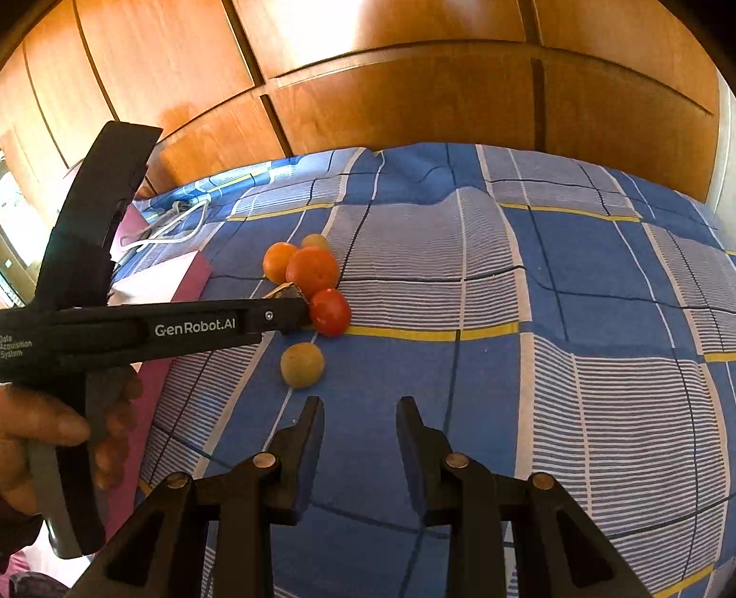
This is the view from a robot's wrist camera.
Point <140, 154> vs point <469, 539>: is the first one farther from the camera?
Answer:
Yes.
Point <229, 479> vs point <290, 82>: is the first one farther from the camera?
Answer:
No.
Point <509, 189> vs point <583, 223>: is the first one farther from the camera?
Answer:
Yes.
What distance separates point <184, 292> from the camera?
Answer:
23.5cm.
